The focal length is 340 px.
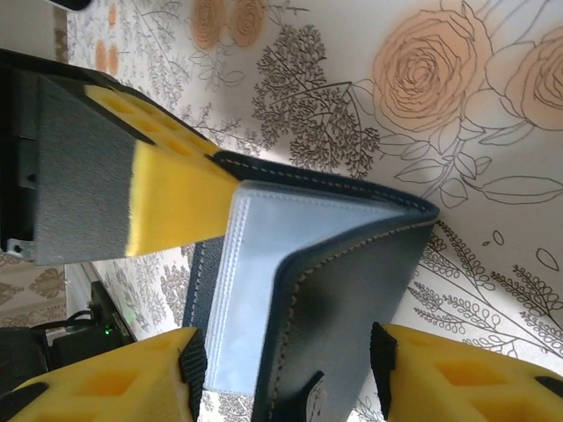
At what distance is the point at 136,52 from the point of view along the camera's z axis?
0.941 ft

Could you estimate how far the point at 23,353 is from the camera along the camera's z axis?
1.092 feet

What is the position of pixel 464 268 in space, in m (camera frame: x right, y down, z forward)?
(0.060, 0.019, 0.112)

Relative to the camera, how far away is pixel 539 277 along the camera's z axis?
0.319 ft

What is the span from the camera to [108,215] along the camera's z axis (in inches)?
3.92

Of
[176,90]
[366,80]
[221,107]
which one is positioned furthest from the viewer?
[176,90]

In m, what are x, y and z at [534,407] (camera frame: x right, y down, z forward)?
(0.041, 0.032, 0.055)

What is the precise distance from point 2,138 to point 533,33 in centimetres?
15.4

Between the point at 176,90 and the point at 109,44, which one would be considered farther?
the point at 109,44

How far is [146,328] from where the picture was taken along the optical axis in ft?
1.147

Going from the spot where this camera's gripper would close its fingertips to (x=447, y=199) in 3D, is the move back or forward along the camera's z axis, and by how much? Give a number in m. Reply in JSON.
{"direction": "forward", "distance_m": 0.021}

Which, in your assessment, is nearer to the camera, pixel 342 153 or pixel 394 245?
pixel 394 245

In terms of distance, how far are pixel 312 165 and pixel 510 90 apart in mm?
80

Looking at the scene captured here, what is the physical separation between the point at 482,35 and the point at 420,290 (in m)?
0.085

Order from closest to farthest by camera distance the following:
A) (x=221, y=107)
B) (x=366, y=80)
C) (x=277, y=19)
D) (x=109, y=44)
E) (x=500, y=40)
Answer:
(x=500, y=40)
(x=366, y=80)
(x=277, y=19)
(x=221, y=107)
(x=109, y=44)

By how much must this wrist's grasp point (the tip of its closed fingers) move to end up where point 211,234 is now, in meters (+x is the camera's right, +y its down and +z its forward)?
(-0.025, -0.028, 0.020)

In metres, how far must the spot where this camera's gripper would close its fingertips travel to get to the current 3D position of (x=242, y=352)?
0.031

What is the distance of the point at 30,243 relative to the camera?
11.1cm

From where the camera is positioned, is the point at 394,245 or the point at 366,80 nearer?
the point at 394,245

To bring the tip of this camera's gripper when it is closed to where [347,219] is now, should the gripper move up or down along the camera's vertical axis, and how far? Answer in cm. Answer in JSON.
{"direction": "up", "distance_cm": 3.3}

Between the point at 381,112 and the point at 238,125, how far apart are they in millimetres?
91

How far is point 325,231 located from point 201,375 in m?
0.053

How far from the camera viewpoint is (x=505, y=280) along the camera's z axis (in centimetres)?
10.4

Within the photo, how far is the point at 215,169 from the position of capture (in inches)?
4.36

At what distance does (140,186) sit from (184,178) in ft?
0.041

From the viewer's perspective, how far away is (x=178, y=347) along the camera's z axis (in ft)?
0.252

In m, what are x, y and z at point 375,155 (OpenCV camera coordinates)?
(0.035, -0.021, 0.132)
